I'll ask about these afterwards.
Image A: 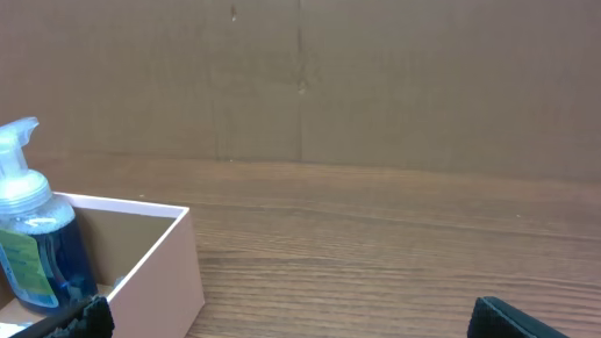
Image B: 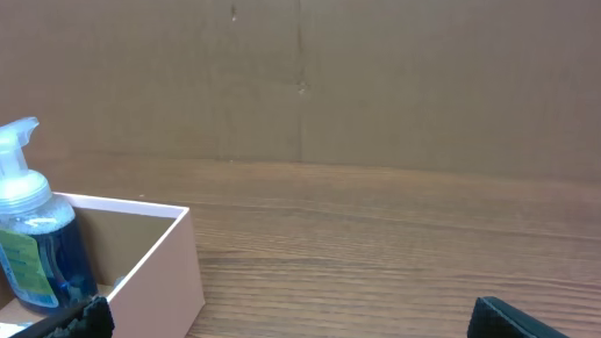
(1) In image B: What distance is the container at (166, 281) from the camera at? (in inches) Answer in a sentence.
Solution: From the lens, the container at (166, 281) is about 10.7 inches away.
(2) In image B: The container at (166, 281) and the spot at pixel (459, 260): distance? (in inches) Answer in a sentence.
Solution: The distance from the container at (166, 281) to the spot at pixel (459, 260) is 11.8 inches.
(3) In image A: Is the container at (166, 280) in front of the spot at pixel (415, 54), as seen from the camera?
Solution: Yes
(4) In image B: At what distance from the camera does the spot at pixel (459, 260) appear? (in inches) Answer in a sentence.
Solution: The picture puts the spot at pixel (459, 260) at a depth of 16.0 inches.
